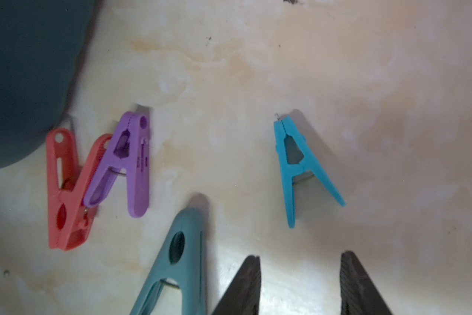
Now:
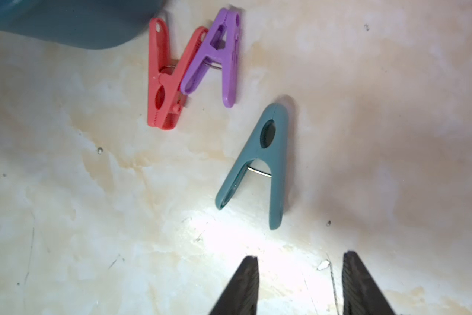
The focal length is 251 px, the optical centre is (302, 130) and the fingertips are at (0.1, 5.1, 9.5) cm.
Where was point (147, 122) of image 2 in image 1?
[49, 244]
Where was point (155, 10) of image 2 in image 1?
[55, 120]
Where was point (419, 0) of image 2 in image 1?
[326, 85]
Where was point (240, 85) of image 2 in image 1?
[153, 189]
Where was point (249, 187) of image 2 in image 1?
[167, 301]
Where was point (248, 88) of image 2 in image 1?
[162, 191]
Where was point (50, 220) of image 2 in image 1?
out of view
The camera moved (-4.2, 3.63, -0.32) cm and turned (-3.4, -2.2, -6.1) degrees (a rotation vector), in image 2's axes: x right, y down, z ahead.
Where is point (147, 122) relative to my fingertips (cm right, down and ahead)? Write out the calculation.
In image 1: (49, 244)
Lens distortion: small
With the camera's turn undone = (49, 244) rotated by (3.4, 2.2, 6.1) degrees = (64, 198)
Parallax in x = 64 − 147 = -83 px
Pixels from centre = 64 − 302 = -238 px
Depth = (focal length × move right − pixels from centre × move ahead) ÷ parallax = (251 × (-4.2) − (-238) × (-0.32)) ÷ (-83) = (-1054.2 − 76.16) ÷ (-83) = -1130.36 ÷ (-83) = 13.6 cm
Right of the camera = (x − centre x) × depth ÷ focal length = (147 − 302) × 13.6 ÷ 251 = -8.4 cm
Down from the camera = (y − centre y) × depth ÷ focal length = (122 − 130) × 13.6 ÷ 251 = -0.4 cm
Offset = (right, down, depth) − fingertips = (-8.4, -0.4, 13.6) − (0.1, 5.1, 9.5) = (-8.5, -5.5, 4.1) cm
Would closing now pinch that exact spot? no
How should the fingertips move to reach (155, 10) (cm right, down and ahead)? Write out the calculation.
In image 1: (55, 120)
Lens distortion: small
With the camera's turn undone = (55, 120) rotated by (3.4, 2.2, 6.1) degrees = (75, 81)
Parallax in x = 75 − 155 = -80 px
Pixels from centre = 75 − 302 = -227 px
Depth = (focal length × move right − pixels from centre × move ahead) ÷ parallax = (251 × (-4.2) − (-227) × (-0.32)) ÷ (-80) = (-1054.2 − 72.64) ÷ (-80) = -1126.84 ÷ (-80) = 14.1 cm
Right of the camera ≈ -8.4 cm
Down from the camera ≈ -6.2 cm
Offset = (right, down, depth) − fingertips = (-8.4, -6.2, 14.1) − (0.1, 5.1, 9.5) = (-8.5, -11.3, 4.6) cm
Would closing now pinch that exact spot? no
